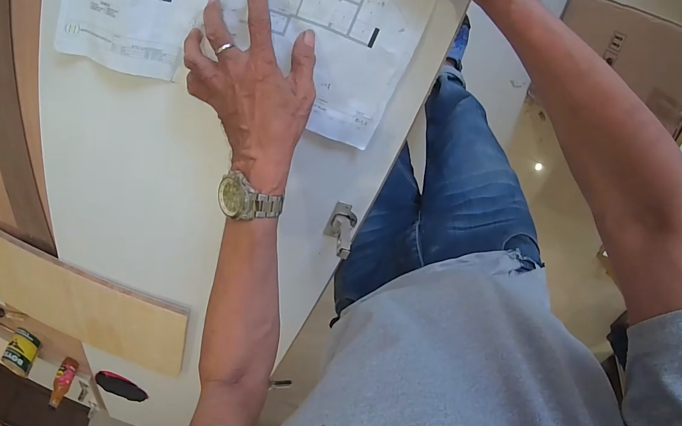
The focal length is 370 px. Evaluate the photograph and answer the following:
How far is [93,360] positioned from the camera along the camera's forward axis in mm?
831

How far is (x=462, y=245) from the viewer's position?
537 mm

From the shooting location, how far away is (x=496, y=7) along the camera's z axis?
0.27m

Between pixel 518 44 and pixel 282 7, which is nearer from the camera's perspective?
pixel 518 44

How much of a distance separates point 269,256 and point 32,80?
0.44 metres

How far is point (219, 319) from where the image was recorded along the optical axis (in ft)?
1.17

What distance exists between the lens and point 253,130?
33.0 centimetres

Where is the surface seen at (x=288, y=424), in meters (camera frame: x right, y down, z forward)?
(-0.036, 0.164, 0.253)

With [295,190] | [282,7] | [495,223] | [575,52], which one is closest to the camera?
[575,52]

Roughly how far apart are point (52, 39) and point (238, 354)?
1.474ft

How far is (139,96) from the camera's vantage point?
407mm

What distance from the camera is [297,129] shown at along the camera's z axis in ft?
1.14

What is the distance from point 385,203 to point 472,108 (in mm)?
309

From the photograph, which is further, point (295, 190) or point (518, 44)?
point (295, 190)

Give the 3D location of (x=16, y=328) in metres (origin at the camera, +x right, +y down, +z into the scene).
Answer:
(-1.051, 0.414, 0.831)

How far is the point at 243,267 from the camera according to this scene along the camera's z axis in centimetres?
34.9

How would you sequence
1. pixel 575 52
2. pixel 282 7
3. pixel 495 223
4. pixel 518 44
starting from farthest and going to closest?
pixel 495 223
pixel 282 7
pixel 518 44
pixel 575 52

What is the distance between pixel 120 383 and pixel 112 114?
2.967ft

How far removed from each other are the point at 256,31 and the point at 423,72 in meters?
0.19

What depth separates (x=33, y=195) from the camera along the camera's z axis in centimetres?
50.1

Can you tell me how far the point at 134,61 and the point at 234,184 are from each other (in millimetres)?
200

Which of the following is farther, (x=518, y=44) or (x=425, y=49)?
(x=425, y=49)

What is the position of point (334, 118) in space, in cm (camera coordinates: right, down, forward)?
(-0.7, -10.8, 41.6)
